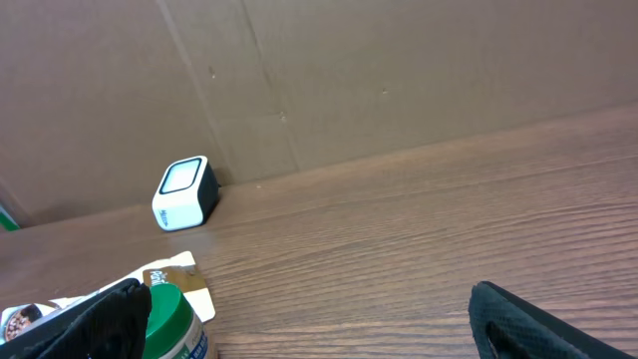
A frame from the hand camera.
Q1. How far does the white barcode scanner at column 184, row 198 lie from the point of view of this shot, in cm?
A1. about 54.8 centimetres

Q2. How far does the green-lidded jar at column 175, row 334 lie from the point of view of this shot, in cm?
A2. about 25.4 centimetres

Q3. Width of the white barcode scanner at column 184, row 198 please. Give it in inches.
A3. about 4.6 inches

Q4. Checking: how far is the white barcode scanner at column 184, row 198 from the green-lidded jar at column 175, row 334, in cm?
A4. about 32.7 centimetres

